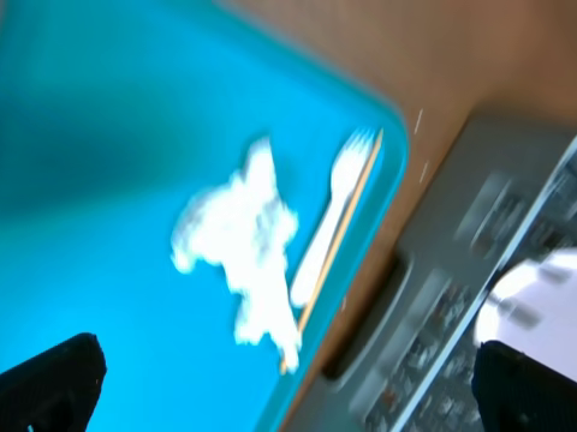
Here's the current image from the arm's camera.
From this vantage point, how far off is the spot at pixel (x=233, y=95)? Around 29.5 cm
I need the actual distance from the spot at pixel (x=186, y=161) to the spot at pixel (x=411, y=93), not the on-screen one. Around 21.5 cm
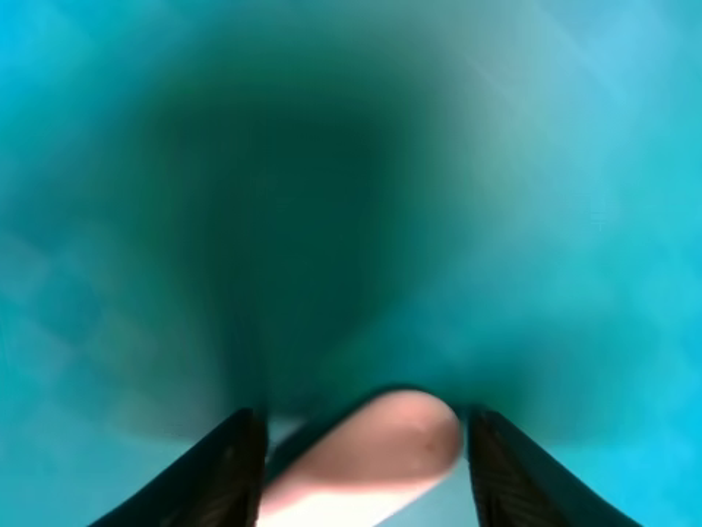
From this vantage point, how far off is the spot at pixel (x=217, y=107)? Around 8.3 cm
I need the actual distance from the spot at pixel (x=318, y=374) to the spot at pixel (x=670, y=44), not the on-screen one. Around 8.7 cm
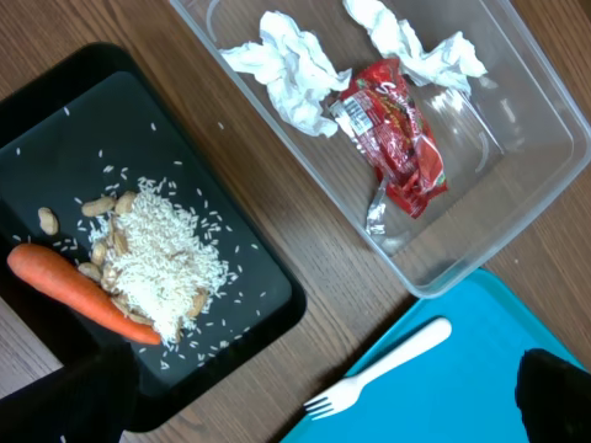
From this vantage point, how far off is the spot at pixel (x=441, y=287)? Around 27.6 cm
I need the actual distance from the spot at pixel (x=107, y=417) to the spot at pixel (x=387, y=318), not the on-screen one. Around 32.8 cm
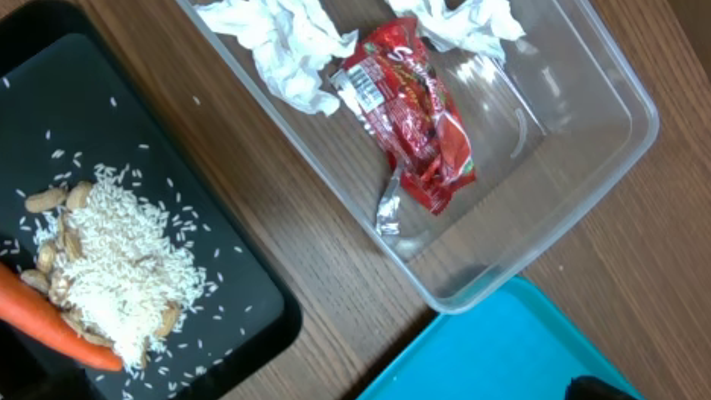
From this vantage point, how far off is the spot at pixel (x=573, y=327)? Around 40.8 cm
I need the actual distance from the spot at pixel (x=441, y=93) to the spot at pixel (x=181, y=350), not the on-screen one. Around 25.8 cm
